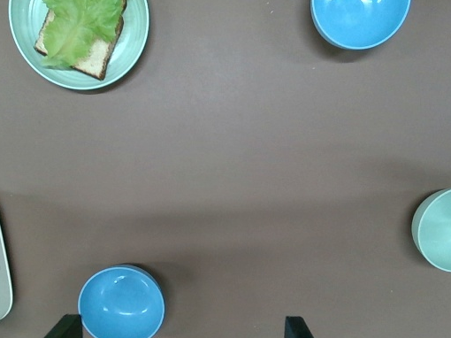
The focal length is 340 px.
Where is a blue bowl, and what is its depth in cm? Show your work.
Position in the image: (120, 300)
Endpoints: (78, 306), (164, 306)
Span in pixels = 164 − 78 = 86 px
True span ≈ 13.7 cm
Distance = focal length × true span ÷ span in pixels = 340 × 13.7 ÷ 86 = 54.2 cm
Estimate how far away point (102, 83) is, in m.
0.51
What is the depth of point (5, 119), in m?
0.54
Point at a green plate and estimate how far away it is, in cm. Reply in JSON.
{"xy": [26, 8], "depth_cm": 49.1}
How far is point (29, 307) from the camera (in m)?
0.60
